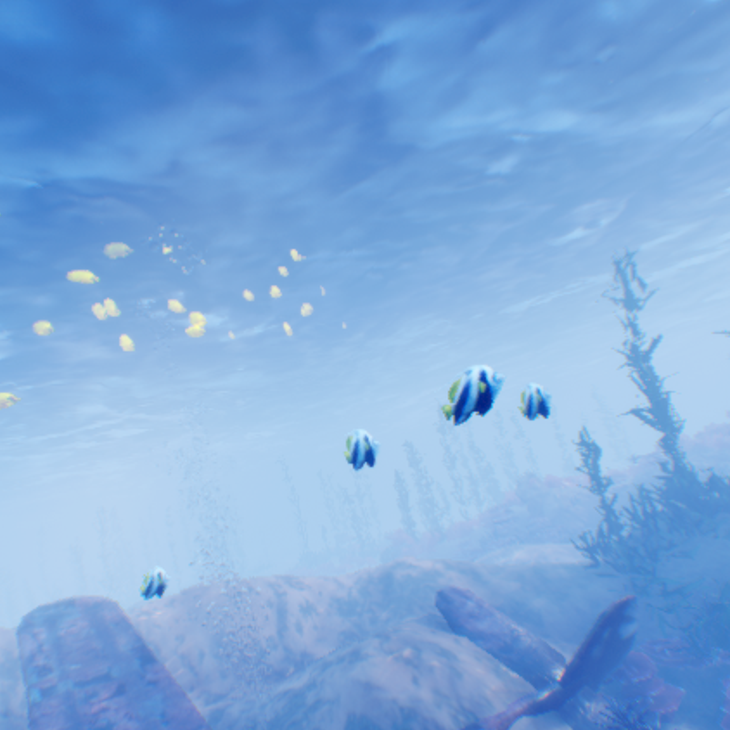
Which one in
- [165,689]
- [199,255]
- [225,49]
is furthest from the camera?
[199,255]

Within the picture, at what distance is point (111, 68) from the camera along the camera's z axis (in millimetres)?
9706

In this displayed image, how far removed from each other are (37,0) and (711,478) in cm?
1644

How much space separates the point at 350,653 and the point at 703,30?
50.1ft

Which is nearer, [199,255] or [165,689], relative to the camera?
[165,689]

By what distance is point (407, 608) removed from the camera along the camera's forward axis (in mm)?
12198

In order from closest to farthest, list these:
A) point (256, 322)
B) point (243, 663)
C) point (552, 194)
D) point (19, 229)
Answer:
1. point (243, 663)
2. point (19, 229)
3. point (552, 194)
4. point (256, 322)

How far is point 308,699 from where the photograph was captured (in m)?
8.30

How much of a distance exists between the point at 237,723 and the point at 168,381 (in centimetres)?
2269

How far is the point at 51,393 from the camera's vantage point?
25.8m

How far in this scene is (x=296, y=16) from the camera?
9948 mm

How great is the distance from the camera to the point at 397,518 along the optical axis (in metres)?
76.9

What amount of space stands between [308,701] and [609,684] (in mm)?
5603

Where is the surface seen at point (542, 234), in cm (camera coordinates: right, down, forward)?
(686, -510, 2325)

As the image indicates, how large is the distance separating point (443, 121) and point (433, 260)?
877 cm

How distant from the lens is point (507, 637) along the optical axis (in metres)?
9.60

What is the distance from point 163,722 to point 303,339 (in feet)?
70.0

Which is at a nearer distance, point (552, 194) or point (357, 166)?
point (357, 166)

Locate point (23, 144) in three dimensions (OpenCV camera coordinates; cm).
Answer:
(-687, -438, 1067)

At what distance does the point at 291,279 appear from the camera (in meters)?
20.7

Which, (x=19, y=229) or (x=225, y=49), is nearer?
(x=225, y=49)

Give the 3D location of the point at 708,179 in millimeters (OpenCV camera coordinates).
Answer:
(12510, -6780, 22442)

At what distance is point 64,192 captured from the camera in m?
12.4
